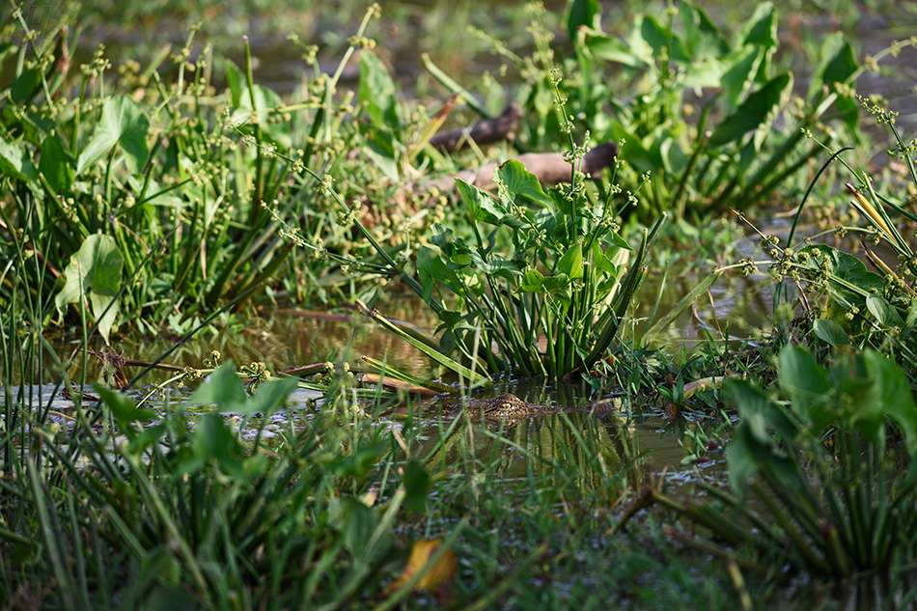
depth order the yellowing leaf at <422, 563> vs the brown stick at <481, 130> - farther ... The brown stick.
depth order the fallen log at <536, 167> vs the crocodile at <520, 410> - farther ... The fallen log.
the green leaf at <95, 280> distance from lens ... 3.15 meters.
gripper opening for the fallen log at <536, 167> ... 0.08 meters.
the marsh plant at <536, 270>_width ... 0.45 meters.
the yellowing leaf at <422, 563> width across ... 0.07 meters.
